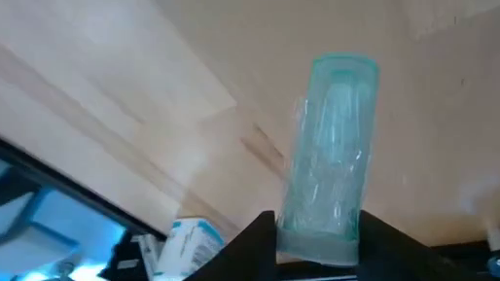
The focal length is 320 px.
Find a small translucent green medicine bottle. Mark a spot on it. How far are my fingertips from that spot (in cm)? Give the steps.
Where the fingertips would meet: at (321, 224), depth ~ 10.9 cm
Small translucent green medicine bottle: at (331, 154), depth ~ 9.7 cm
Ahead = object depth - fingertip depth = 9.7 - 10.9 = -1.2 cm
Right of the fingertips ~ 0.2 cm
Down from the fingertips ~ -2.4 cm
Total distance = sqrt(ahead**2 + right**2 + down**2) = sqrt((-1.2)**2 + 0.2**2 + (-2.4)**2) = 2.7 cm
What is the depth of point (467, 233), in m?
0.251
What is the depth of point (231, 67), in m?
0.158
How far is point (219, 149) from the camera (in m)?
0.212
